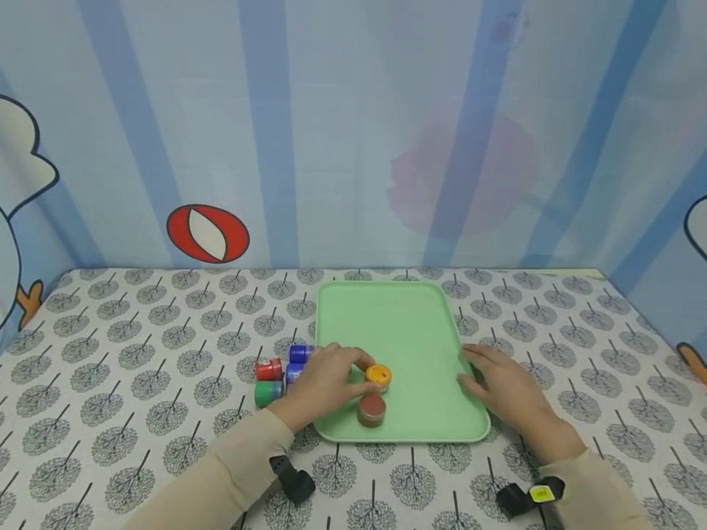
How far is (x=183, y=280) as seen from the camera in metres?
0.66

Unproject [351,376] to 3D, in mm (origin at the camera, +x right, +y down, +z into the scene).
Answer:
(-4, 170, 524)

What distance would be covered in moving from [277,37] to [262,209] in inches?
10.48

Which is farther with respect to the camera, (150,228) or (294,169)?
(150,228)

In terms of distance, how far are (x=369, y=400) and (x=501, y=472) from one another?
170mm

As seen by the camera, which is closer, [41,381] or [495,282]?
[41,381]

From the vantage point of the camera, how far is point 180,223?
2.081 feet

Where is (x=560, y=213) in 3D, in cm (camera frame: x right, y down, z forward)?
(35.0, -9.6, 67.1)

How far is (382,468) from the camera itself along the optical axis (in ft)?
1.44

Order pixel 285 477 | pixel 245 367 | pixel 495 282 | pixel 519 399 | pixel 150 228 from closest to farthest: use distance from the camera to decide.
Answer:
1. pixel 285 477
2. pixel 519 399
3. pixel 245 367
4. pixel 150 228
5. pixel 495 282

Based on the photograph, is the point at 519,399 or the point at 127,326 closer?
the point at 519,399

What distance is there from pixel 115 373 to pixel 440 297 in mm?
513

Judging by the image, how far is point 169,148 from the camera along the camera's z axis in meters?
0.54

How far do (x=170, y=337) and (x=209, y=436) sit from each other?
186mm

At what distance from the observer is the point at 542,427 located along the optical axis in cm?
43.3

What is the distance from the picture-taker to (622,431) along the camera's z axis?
0.50m

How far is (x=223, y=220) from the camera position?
632mm

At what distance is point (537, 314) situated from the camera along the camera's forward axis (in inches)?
25.86

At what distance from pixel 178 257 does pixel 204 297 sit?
114mm

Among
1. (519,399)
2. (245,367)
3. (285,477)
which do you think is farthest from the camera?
(245,367)

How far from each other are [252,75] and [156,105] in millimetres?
140

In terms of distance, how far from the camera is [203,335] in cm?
57.2

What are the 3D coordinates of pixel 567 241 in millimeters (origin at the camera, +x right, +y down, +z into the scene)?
(382, -46, 711)
